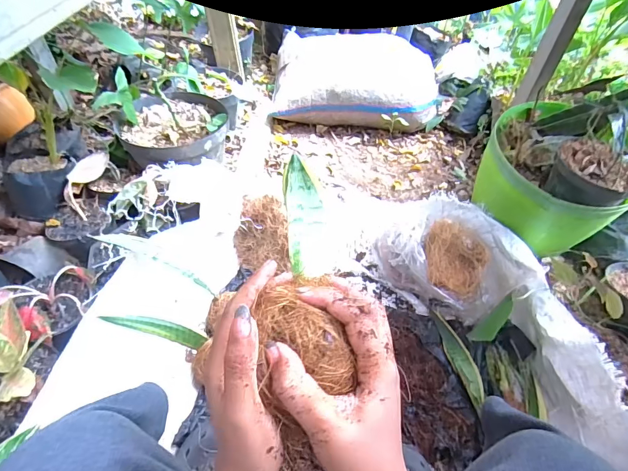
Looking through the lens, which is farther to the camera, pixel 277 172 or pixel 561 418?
pixel 277 172

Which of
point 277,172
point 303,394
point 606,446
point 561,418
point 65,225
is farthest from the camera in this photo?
point 277,172

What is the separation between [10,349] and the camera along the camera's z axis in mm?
566

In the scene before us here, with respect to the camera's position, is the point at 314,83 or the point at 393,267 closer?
the point at 393,267

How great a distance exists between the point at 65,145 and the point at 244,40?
2.572ft

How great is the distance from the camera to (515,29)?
1340mm

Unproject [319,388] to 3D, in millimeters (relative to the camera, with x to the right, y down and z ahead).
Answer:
(3, 93, 230)

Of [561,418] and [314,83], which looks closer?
[561,418]

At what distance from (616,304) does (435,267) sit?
1.102ft

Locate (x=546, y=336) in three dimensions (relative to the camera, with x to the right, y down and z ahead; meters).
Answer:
(0.447, 0.193, 0.728)

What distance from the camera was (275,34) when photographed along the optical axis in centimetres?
148.9

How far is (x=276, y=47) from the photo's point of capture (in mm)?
1532

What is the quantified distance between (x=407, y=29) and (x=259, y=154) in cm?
84.3

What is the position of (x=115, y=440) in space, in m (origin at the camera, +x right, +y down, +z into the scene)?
(-0.149, 0.154, 0.284)

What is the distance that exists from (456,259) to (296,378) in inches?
28.40

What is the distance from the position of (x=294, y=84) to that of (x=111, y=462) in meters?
1.199

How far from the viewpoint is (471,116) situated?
4.270 ft

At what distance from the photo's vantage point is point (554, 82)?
4.088 feet

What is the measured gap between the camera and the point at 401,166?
49.54 inches

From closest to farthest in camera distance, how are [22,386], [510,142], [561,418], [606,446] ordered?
[22,386] → [606,446] → [561,418] → [510,142]

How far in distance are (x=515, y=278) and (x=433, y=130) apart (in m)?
0.724

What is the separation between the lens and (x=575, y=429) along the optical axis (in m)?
0.716

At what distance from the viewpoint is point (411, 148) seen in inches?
52.24
